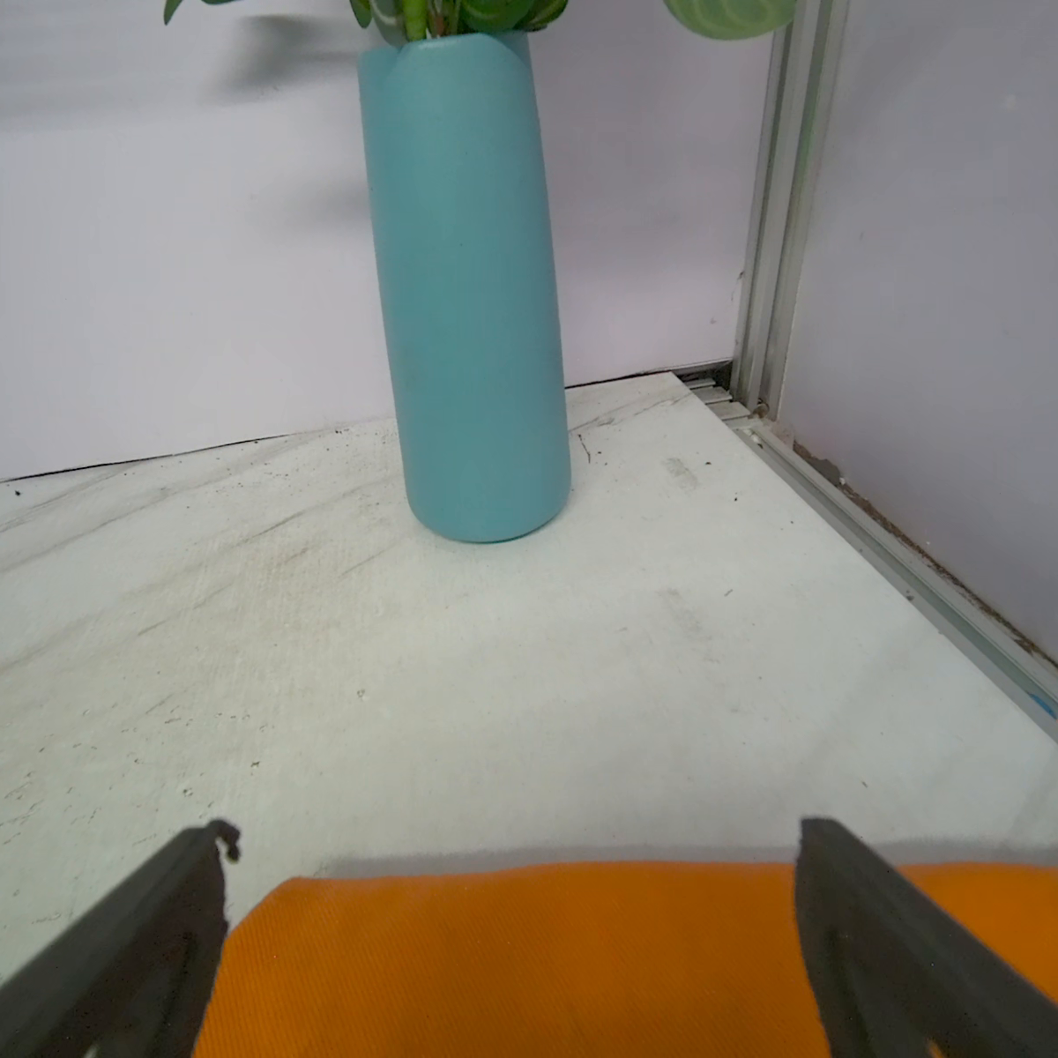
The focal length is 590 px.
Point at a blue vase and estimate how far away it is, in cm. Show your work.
Location: (462, 292)
Edge pixels: (381, 298), (554, 280)
Apparent span = sqrt((554 - 381)^2 + (298 - 280)^2) = 174 px
Actual span: about 8.7 cm
Depth = focal length * actual span / apparent span = 590 * 8.7 / 174 = 29.5 cm
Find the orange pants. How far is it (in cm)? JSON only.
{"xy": [536, 951], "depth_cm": 15.5}
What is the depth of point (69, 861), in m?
0.216
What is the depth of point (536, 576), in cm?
32.2
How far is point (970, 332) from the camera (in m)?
0.312
